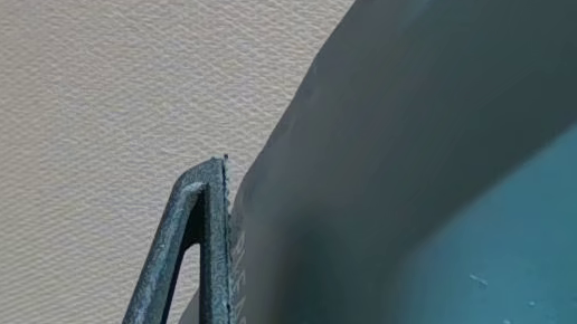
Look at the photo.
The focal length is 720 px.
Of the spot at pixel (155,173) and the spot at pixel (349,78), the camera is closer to the spot at pixel (349,78).
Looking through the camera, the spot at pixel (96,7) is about 17.3 centimeters away.
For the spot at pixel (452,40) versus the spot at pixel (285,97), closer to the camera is the spot at pixel (452,40).
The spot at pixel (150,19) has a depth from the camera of 17.0 centimeters.
